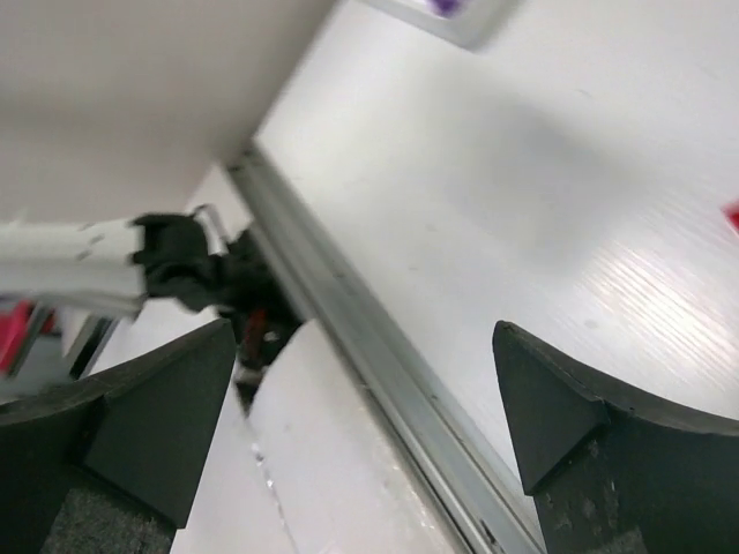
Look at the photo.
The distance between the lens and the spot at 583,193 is 0.322 m.
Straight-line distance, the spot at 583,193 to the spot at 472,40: 0.203 m.
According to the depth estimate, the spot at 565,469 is 0.092 m from the camera.
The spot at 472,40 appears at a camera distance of 0.427 m.
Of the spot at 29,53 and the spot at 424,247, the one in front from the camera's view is the spot at 424,247.
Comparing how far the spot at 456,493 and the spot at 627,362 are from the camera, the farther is the spot at 456,493.
